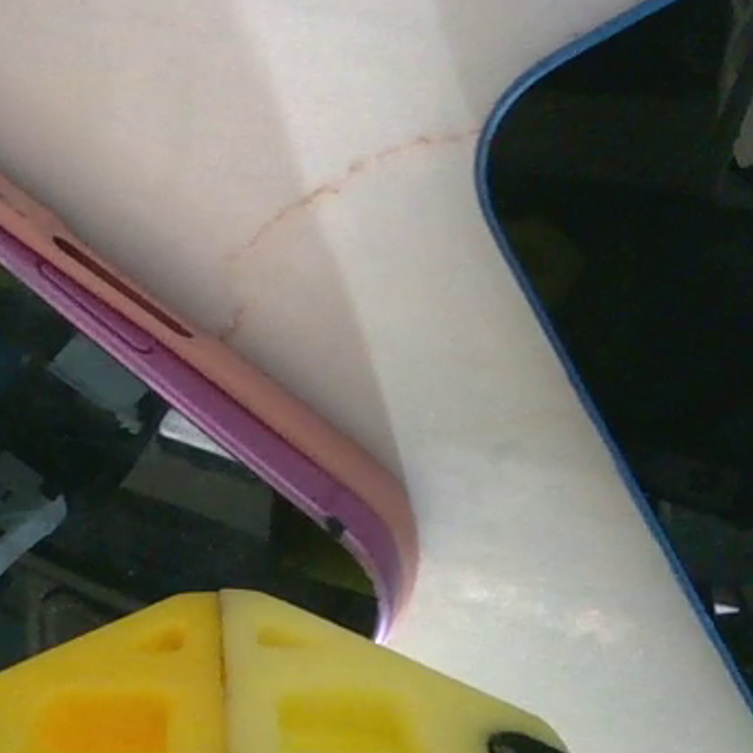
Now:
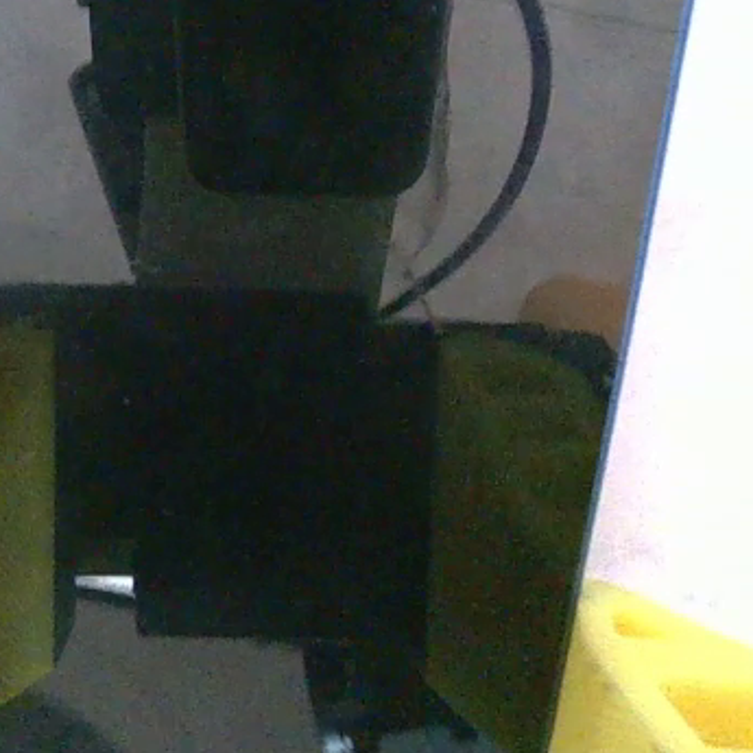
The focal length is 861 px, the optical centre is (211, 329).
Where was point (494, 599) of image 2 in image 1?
on the gripper
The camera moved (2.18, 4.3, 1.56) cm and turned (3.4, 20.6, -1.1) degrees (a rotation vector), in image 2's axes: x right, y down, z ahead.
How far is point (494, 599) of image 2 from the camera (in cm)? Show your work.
Match in image 1: it moves with the camera, so can't triangulate
Depth by eye ≈ 9.4 cm
